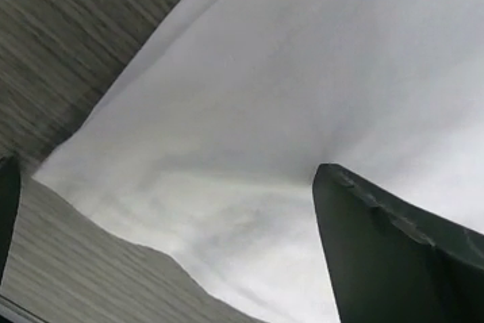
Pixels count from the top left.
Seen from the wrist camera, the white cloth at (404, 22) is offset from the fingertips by 6.1 centimetres to the right.
